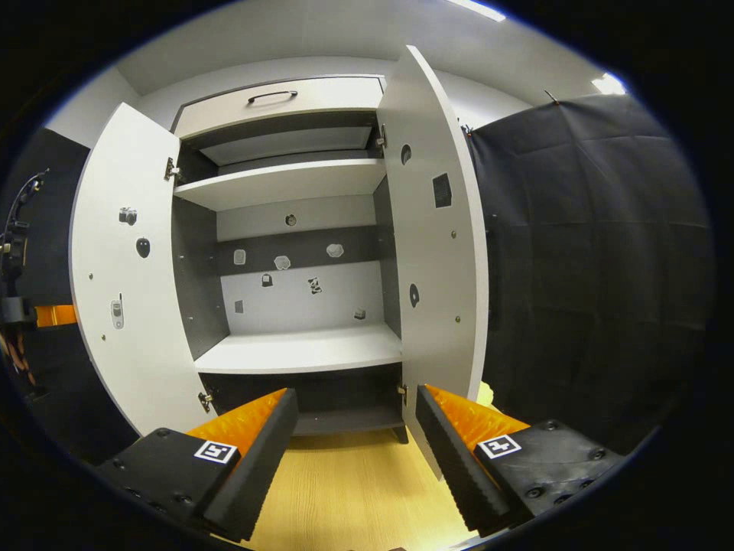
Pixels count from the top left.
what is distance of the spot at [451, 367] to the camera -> It's 0.25 metres away.
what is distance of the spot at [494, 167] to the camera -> It's 0.89 metres away.
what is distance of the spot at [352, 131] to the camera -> It's 0.52 metres away.
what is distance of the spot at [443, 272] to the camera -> It's 0.26 metres away.
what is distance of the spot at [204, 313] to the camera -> It's 0.52 metres away.
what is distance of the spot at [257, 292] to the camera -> It's 0.67 metres away.
